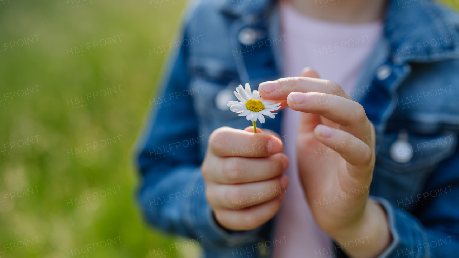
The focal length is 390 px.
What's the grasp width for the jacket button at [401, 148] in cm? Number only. 1.8
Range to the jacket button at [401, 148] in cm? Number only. 31.1
